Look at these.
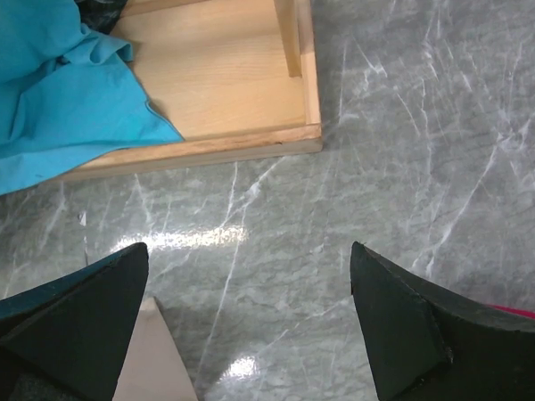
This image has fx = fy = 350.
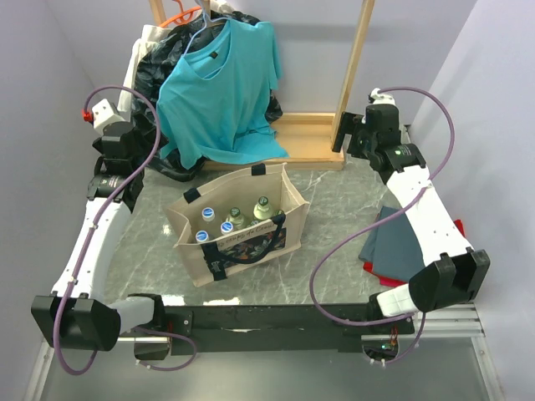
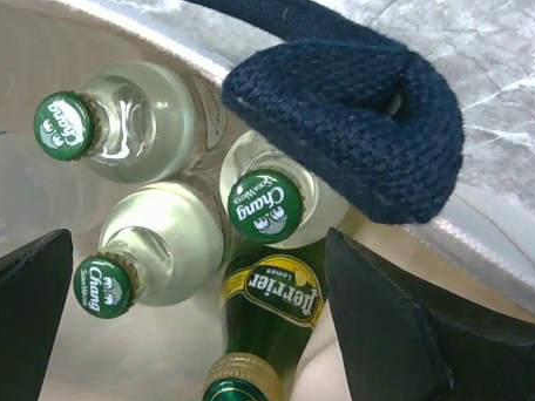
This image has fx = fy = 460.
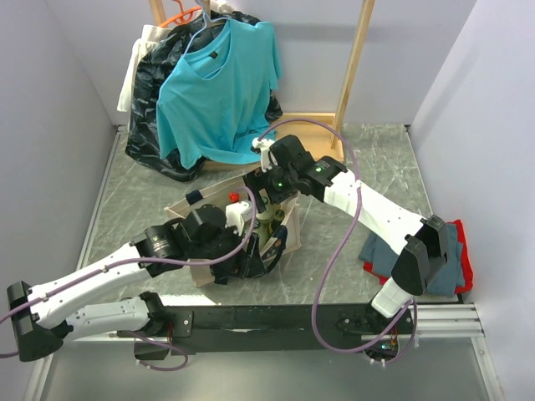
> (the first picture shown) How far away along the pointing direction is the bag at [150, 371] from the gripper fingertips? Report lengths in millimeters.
23 mm.
